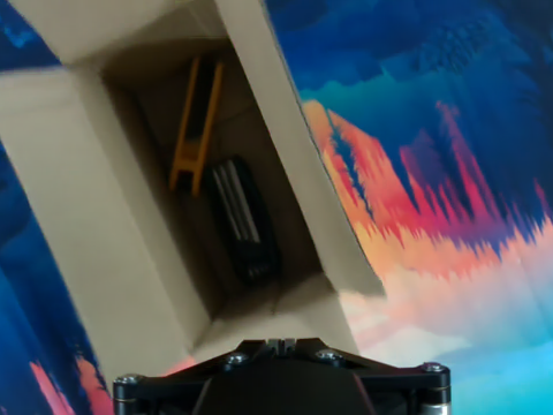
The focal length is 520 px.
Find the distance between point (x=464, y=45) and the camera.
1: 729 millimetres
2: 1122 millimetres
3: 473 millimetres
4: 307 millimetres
3

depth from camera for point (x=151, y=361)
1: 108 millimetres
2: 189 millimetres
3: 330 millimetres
3

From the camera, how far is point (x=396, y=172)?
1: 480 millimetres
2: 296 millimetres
1

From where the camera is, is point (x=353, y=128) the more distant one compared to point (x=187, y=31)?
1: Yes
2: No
1

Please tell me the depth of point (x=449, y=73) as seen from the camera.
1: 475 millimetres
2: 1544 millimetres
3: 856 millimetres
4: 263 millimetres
1

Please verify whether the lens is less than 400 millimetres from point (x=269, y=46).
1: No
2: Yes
2

